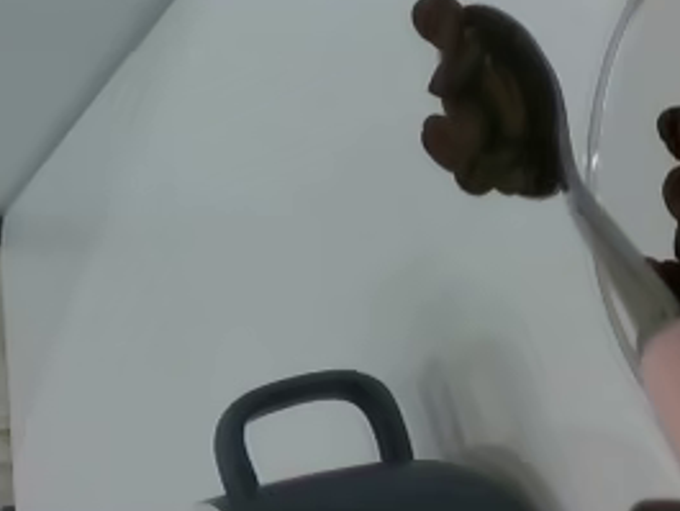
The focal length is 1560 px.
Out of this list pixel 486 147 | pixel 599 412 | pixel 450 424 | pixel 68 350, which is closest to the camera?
pixel 486 147

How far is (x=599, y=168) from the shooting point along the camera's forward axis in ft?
0.902

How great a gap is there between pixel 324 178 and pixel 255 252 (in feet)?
0.240

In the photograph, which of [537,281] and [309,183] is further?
[309,183]

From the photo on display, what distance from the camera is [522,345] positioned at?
1.439 ft

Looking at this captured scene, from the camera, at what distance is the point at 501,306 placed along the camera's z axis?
17.58 inches

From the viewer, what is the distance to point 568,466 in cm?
41.9

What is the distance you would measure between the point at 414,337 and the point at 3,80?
37.2 centimetres

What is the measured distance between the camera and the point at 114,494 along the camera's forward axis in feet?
2.629

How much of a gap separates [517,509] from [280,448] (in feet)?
0.592

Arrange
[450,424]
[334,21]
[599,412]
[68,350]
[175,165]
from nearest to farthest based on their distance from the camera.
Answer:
[599,412] < [450,424] < [334,21] < [175,165] < [68,350]

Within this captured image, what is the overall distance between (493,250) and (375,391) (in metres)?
0.056

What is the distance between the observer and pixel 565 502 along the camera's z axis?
1.382 ft

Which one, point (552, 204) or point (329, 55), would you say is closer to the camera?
point (552, 204)

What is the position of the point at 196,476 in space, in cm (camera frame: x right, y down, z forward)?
(-6.3, 9.7, 68.5)

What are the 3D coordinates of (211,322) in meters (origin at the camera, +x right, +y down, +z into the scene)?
(-0.054, 0.029, 0.663)

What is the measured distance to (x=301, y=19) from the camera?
0.569 meters

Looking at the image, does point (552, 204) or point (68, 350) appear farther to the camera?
point (68, 350)

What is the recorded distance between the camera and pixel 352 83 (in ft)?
1.745

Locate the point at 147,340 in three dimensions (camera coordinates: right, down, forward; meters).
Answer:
(-0.091, 0.041, 0.741)

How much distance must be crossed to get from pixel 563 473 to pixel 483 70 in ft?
0.785

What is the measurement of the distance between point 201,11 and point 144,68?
0.080 meters

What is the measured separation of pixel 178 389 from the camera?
2.308 ft
